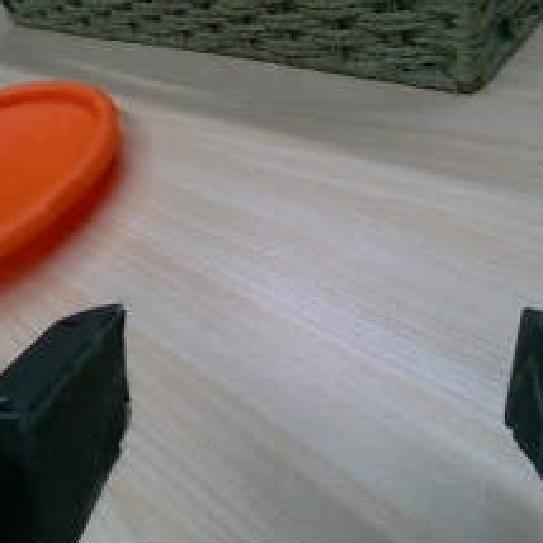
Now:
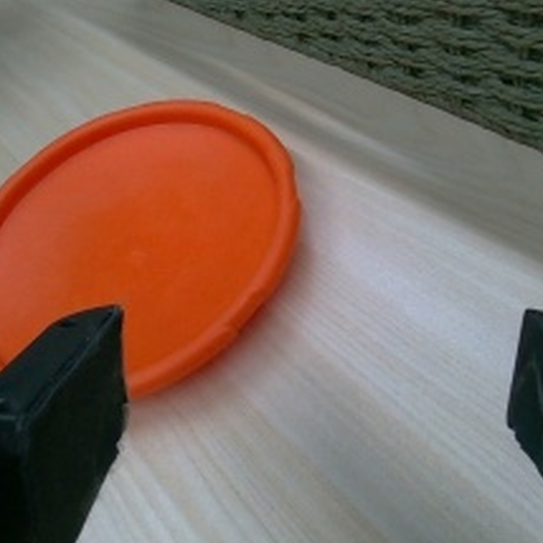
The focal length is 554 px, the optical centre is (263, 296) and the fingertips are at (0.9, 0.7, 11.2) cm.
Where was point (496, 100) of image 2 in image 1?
[271, 32]
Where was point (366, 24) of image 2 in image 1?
out of view
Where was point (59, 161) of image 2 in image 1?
out of view
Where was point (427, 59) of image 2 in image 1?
[218, 12]
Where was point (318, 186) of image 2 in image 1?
[140, 127]
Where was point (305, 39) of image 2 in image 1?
[136, 28]
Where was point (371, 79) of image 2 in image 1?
[190, 49]
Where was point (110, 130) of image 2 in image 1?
out of view
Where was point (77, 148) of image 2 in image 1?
out of view
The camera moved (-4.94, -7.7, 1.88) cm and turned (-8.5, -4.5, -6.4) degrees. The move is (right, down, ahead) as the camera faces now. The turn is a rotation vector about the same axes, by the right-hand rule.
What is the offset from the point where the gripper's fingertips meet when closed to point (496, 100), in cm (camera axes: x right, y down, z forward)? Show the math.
In image 1: (271, 32)
Lens distortion: small
Without the rotation = (271, 32) rotated by (8.5, 4.5, 6.4) degrees = (354, -74)
Disparity in y = -74 - 100 = -174 px
Pixels from centre = -74 - 296 = -370 px
Depth = (focal length · move down - pixels from centre · move ahead) / disparity = (554 · (-7.7) - (-370) · 1.88) / (-174) = (-4265.8 - (-695.6)) / (-174) = -3570.2 / (-174) = 20.5 cm
Right of the camera = (x - centre x) · depth / focal length = (496 - 263) · 20.5 / 554 = 8.6 cm
Down from the camera = (y - centre y) · depth / focal length = (100 - 296) · 20.5 / 554 = -7.3 cm
Offset = (right, down, depth) - fingertips = (8.6, -7.3, 20.5) - (0.9, 0.7, 11.2) = (7.7, -8.0, 9.3) cm
Would closing now pinch that exact spot? no
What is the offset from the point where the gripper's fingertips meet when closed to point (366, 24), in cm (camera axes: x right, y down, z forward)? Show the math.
In image 1: out of view, so can't triangulate
Depth by eye ≈ 23.2 cm
Right of the camera = (x - centre x) · depth / focal length = (366 - 263) · 23.2 / 554 = 4.3 cm
Down from the camera = (y - centre y) · depth / focal length = (24 - 296) · 23.2 / 554 = -11.4 cm
Offset = (right, down, depth) - fingertips = (4.3, -11.4, 23.2) - (0.9, 0.7, 11.2) = (3.4, -12.1, 12.0) cm
Would closing now pinch that exact spot? no
